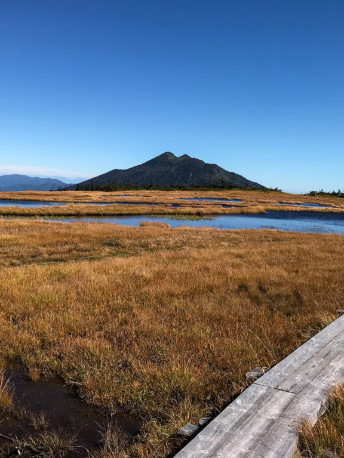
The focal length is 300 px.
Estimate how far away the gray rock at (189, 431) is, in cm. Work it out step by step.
Opposite edges: (179, 436), (196, 424)
Physical span ≈ 23.4 cm
Span in the image = √((196 - 179)² + (436 - 424)²) = 21 px
Distance = focal length · physical span / span in the image = 300 · 23.4 / 21 = 334.3 cm
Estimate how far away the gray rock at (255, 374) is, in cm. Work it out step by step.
Opposite edges: (247, 378), (266, 367)
Physical span ≈ 32.3 cm
Span in the image = √((266 - 247)² + (378 - 367)²) = 22 px
Distance = focal length · physical span / span in the image = 300 · 32.3 / 22 = 440.5 cm
